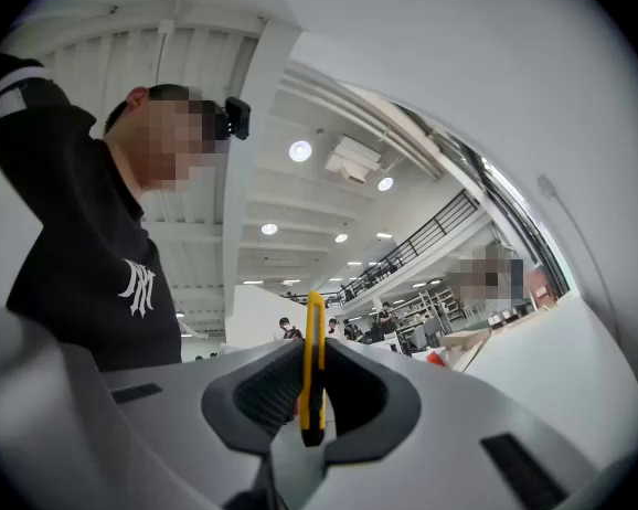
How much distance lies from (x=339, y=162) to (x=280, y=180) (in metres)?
1.538

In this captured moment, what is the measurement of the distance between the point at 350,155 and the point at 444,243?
11.530ft

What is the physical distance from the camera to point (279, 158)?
11.317 feet

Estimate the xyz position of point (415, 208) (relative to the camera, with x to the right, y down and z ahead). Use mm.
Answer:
(3120, -1509, 4827)

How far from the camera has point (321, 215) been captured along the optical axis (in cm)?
515.4

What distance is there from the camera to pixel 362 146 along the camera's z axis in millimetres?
3535

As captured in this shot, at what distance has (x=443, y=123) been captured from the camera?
84.3cm

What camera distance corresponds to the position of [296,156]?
11.223ft

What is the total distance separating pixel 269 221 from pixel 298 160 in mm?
1991

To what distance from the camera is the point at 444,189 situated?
4040mm

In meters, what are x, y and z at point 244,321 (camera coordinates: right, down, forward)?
(-1.748, 1.581, 3.525)

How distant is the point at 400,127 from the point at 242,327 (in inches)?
225.37

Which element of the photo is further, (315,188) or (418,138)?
(315,188)

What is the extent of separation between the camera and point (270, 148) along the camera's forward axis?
3217 millimetres

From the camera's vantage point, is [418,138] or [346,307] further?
[346,307]

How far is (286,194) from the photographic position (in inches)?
167.44

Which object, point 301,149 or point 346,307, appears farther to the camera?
point 346,307

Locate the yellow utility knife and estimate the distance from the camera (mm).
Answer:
[312, 360], 98 mm
